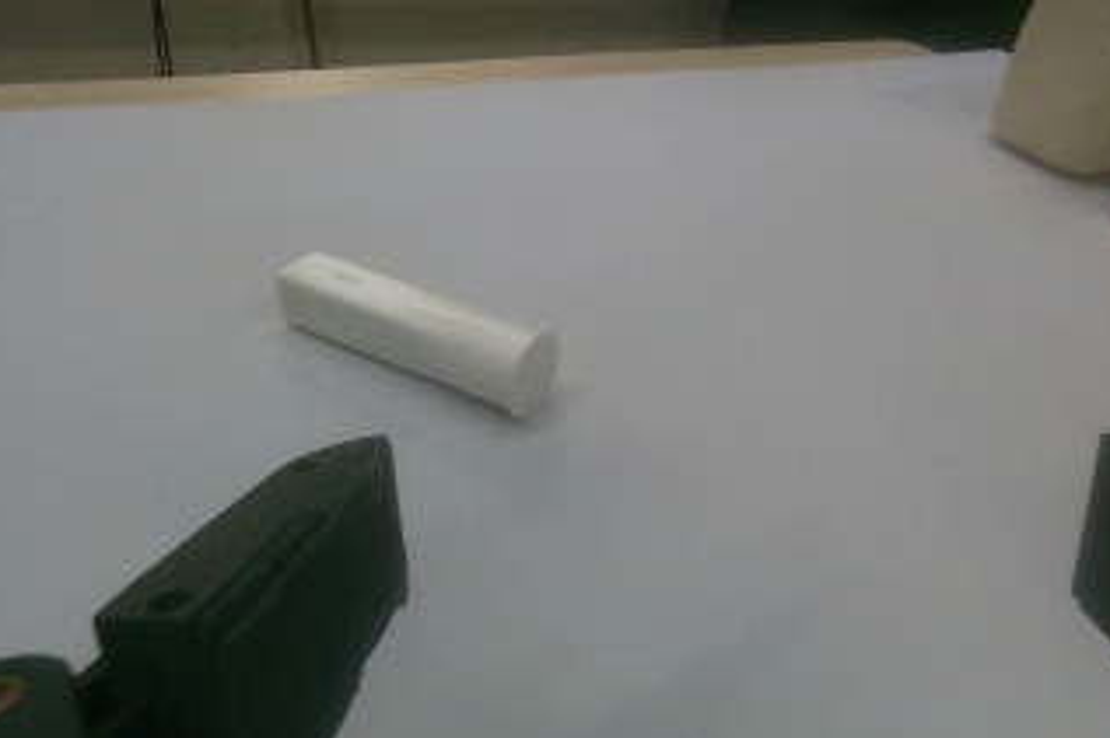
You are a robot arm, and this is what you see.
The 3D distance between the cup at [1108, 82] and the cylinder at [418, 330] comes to 39.1 centimeters.
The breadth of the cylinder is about 2.4 centimeters.
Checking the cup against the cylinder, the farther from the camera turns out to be the cup.
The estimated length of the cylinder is 9.1 centimeters.
